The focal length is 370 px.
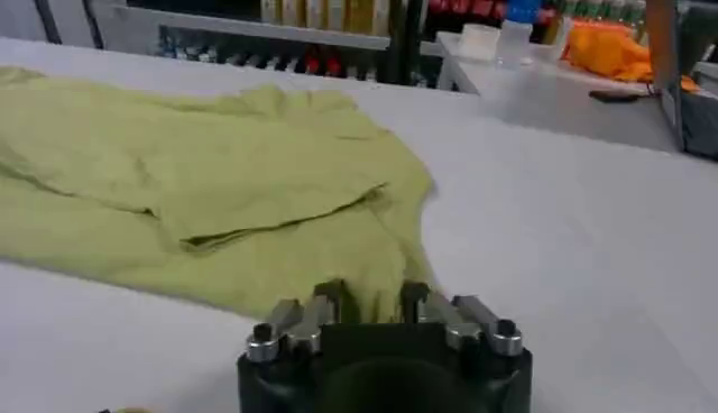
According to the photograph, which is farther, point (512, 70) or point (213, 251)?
point (512, 70)

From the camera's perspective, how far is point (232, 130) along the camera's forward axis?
385 millimetres

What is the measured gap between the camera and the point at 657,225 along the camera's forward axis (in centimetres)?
34.3

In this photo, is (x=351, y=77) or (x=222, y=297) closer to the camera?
(x=222, y=297)

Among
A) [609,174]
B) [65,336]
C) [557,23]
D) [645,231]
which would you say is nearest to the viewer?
[65,336]

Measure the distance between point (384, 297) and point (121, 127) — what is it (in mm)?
328

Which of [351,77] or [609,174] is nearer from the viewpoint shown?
[609,174]

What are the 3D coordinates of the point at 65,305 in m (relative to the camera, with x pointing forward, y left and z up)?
(0.214, 0.175, -0.056)

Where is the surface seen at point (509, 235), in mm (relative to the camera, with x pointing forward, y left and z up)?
(306, -124, -20)

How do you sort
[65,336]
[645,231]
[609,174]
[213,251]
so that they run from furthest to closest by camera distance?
[609,174] → [645,231] → [213,251] → [65,336]

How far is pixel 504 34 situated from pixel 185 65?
627 millimetres

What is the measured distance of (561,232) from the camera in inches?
12.41

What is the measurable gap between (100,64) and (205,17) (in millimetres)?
721

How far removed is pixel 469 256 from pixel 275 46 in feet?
4.473

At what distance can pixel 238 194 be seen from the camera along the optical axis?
300 millimetres

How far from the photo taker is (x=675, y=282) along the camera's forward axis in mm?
279

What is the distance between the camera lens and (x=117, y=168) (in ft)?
1.026

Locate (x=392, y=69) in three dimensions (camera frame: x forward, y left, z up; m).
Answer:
(1.194, -0.100, 0.465)

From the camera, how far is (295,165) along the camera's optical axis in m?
0.348

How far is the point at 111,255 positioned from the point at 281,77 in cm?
39.1

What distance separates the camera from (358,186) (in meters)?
0.320

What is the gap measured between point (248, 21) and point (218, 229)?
110.0cm

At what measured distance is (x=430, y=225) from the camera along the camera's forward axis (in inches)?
12.02
